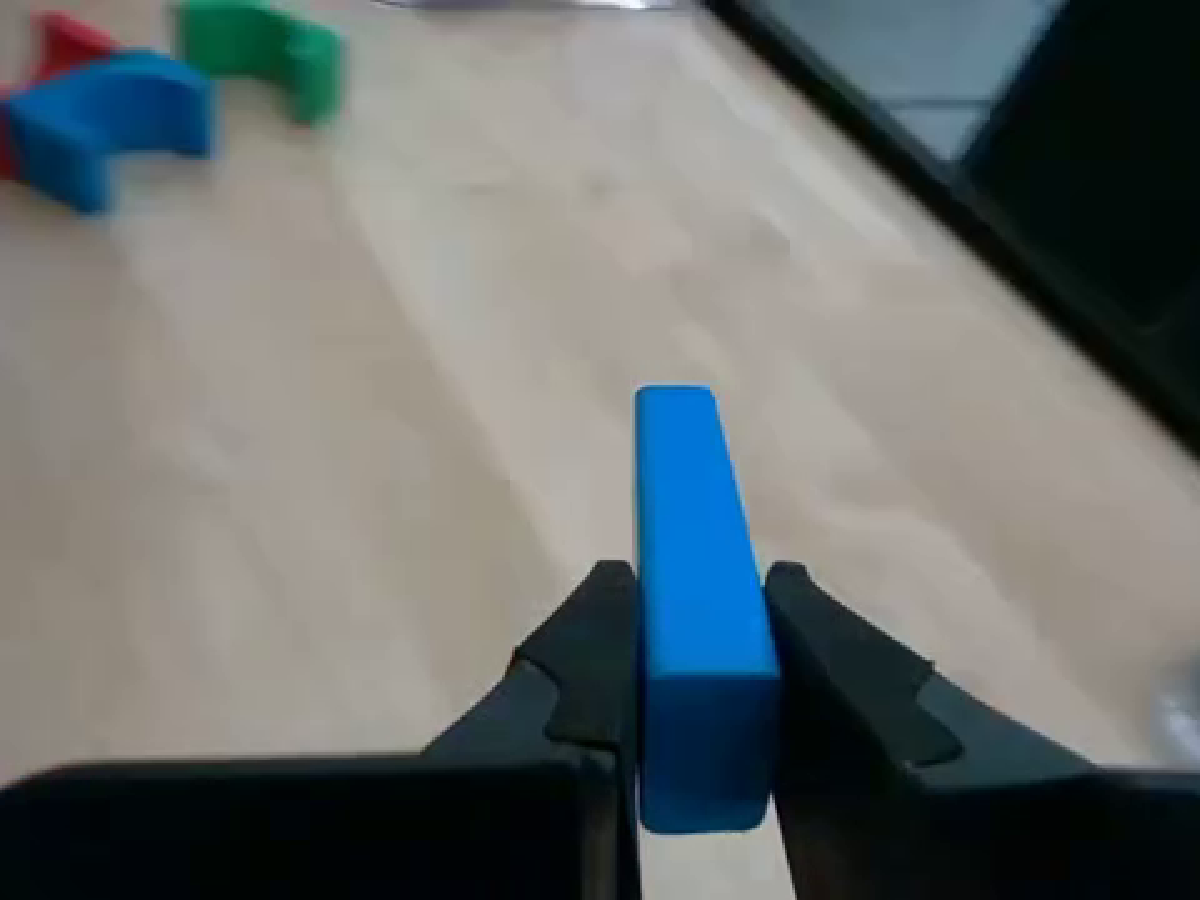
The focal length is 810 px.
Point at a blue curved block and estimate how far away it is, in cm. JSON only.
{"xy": [126, 103], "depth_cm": 28.1}
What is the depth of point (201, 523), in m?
0.217
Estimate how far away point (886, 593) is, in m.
0.266
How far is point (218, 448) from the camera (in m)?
0.233
